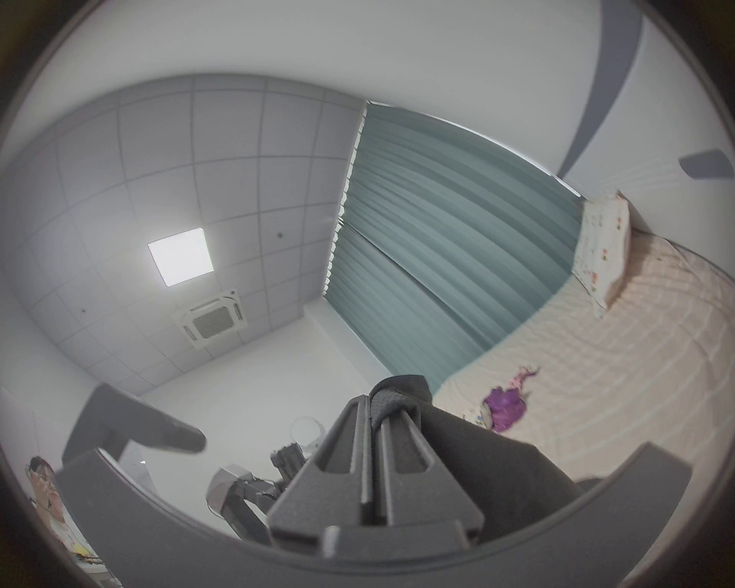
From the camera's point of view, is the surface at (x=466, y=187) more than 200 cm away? No
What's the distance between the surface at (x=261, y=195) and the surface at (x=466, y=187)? Just about 202.1 cm.
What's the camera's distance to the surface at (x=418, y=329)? Estimated at 248.2 cm.
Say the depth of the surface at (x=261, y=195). I'd estimate 182.3 cm.
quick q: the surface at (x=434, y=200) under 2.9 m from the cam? Yes
